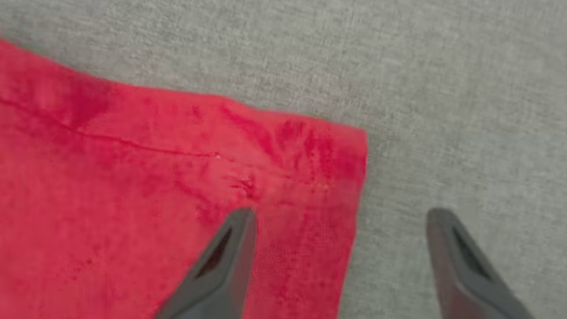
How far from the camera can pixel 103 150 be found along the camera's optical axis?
0.436 ft

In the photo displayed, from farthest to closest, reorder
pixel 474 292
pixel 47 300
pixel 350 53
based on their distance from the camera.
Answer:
1. pixel 350 53
2. pixel 47 300
3. pixel 474 292

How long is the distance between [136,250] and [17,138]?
0.151ft

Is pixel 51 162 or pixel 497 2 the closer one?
pixel 51 162

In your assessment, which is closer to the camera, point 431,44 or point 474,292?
point 474,292

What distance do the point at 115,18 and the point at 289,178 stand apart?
75mm

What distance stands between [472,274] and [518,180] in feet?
0.259

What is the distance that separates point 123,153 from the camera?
0.437ft

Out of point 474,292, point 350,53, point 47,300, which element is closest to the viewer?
point 474,292

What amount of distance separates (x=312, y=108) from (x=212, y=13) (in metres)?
0.045

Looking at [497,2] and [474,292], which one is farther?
[497,2]

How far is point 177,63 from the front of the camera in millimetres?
143

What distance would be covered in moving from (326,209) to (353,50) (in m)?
0.055

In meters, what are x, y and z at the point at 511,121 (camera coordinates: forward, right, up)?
(0.146, 0.081, 0.014)

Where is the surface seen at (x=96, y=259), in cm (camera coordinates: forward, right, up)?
(12.9, -5.4, -2.9)

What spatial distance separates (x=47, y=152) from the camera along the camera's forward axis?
131mm

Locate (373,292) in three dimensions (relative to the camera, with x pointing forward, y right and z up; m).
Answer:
(0.135, 0.029, -0.043)

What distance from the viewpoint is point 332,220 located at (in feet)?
0.439

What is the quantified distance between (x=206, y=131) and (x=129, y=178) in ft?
0.086

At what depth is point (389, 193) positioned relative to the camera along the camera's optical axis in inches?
5.50

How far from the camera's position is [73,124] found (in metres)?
0.133

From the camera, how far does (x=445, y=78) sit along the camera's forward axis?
0.482 ft

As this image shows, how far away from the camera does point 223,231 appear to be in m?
0.098
